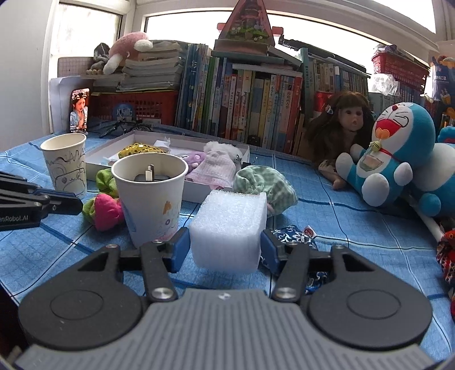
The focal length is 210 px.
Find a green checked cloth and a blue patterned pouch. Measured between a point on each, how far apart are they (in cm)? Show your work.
Green checked cloth: at (262, 185), depth ≈ 26.3 cm
Blue patterned pouch: at (293, 236), depth ≈ 21.7 cm
Offset across the image ≈ 6.1 cm
Depth offset = 26.3 - 21.7 = 4.6 cm
Total distance = √(offset across the image² + depth offset²) = √(6.1² + 4.6²) = 7.6 cm
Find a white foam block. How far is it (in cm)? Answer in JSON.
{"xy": [229, 227], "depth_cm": 13.9}
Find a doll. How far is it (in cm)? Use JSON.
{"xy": [341, 128], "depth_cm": 45.3}
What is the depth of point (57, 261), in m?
0.16
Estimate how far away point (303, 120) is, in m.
0.55
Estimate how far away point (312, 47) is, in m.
0.51
